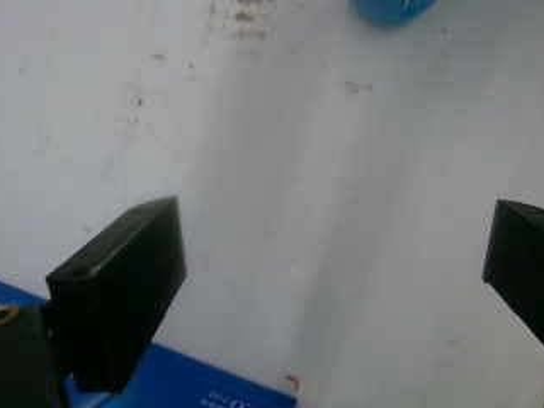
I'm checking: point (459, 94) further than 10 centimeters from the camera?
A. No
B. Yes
B
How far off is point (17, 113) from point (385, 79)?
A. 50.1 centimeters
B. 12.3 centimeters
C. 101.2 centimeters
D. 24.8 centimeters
D
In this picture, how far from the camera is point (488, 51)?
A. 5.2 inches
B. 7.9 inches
B
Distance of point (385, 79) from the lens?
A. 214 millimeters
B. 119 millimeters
A
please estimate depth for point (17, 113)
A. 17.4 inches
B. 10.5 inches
B
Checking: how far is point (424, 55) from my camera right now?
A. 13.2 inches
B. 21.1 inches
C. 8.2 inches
C
